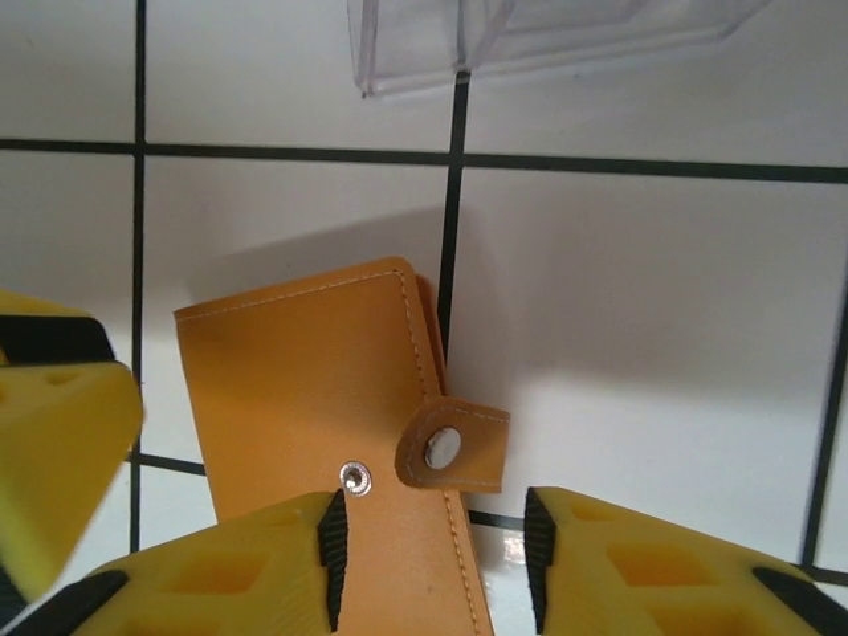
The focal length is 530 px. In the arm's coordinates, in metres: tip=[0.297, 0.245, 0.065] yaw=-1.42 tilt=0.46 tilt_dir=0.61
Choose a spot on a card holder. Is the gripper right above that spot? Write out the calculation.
Card holder: at (312, 384)
Spot straight below the gripper: (456, 473)
Error right in the image ≈ -0.039 m
Error up in the image ≈ 0.017 m
Image right, in the arm's axes = (cos(yaw), sin(yaw)) = (cos(-1.42), sin(-1.42)) = (0.150, -0.989)
Image up, in the arm's axes = (-sin(yaw), cos(yaw)) = (0.989, 0.150)
Move = error right × image right + error up × image up = -0.039 × (0.150, -0.989) + 0.017 × (0.989, 0.150) = (0.011, 0.041) m
Target = tip + move = (0.297, 0.245) + (0.011, 0.041) = (0.308, 0.286) m
Length of the move = √(0.011² + 0.041²) = 0.042 m
Lined up (within 0.02 m)? 0.042 ≥ 0.02, so no
